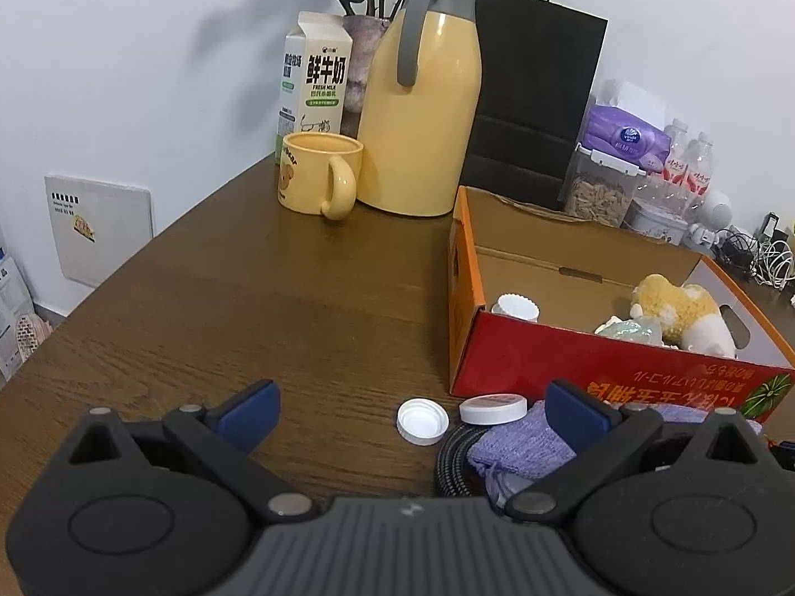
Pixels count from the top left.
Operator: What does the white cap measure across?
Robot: 0.032 metres or so.
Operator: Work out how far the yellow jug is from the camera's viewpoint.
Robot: It's 0.449 metres away.
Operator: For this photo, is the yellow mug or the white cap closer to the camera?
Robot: The white cap, it seems.
